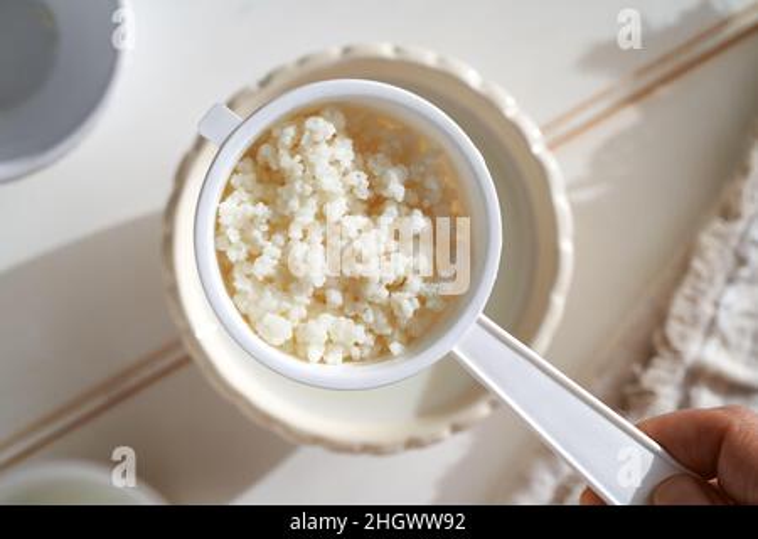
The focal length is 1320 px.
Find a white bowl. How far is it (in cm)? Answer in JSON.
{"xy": [507, 302], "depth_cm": 44.7}
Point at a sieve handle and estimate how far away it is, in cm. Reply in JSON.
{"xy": [568, 416], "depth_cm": 39.1}
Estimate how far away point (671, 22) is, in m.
0.48
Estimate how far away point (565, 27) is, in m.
0.48
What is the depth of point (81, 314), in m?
0.48
